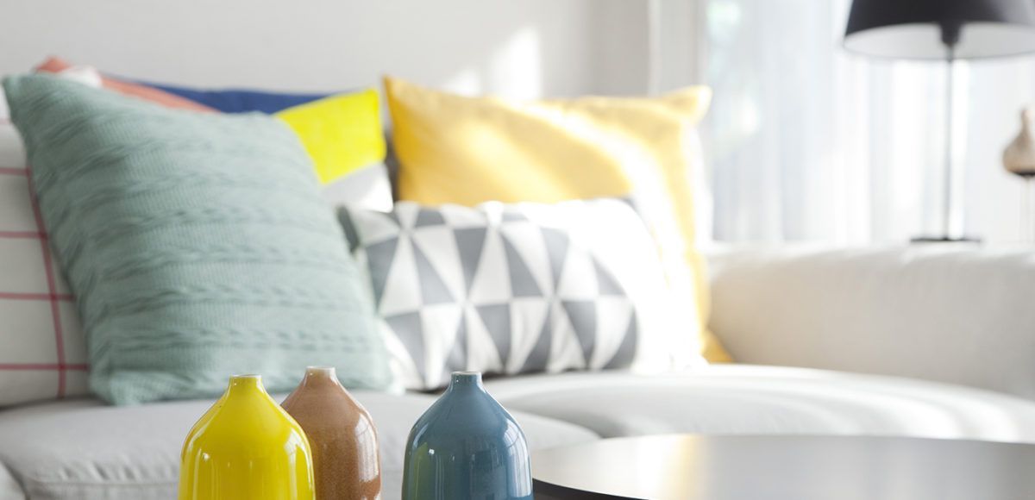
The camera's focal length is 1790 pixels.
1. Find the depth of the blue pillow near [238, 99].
279.1 cm.
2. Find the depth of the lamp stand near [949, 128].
310.2 cm.
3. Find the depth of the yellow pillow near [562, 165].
291.8 cm.
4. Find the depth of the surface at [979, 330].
259.5 cm.
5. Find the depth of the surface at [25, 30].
290.7 cm.
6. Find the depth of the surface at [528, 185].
286.4 cm.
